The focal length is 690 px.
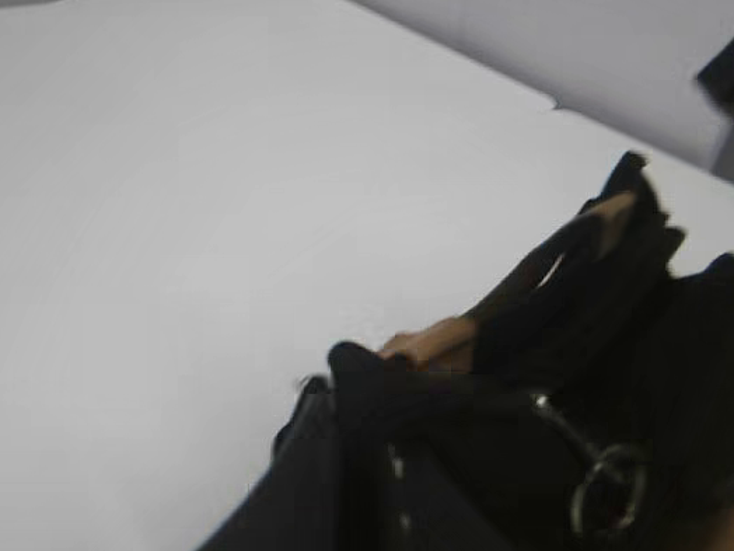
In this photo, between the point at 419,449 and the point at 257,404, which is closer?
the point at 419,449

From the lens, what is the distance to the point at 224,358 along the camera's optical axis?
1.274 ft

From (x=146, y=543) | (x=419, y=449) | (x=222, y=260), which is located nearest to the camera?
(x=419, y=449)

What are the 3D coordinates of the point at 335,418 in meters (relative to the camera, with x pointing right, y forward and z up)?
(-0.005, 0.106, -0.022)

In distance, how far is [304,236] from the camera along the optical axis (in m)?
0.484

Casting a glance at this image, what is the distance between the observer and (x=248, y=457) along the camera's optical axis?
0.336 m

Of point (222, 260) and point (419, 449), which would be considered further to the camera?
point (222, 260)

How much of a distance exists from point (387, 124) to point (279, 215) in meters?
0.174

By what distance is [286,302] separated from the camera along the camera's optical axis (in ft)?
1.412

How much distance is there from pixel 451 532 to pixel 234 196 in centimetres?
45.7

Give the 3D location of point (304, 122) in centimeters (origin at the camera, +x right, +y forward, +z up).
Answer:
(-5.6, 61.0, 13.7)

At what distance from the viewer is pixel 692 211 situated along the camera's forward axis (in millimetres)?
548

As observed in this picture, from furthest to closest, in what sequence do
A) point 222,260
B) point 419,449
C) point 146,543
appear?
1. point 222,260
2. point 146,543
3. point 419,449

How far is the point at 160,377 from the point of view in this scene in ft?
1.223

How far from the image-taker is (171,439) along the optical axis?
342 mm

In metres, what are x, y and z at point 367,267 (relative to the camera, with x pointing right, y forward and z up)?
(0.000, 0.463, 0.006)

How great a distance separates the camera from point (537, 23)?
2.332ft

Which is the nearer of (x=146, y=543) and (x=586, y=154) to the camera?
(x=146, y=543)

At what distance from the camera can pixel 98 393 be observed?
0.360 metres

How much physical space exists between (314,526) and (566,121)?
63.3 cm

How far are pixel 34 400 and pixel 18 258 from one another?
12.2 cm

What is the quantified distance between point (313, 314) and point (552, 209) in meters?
0.222
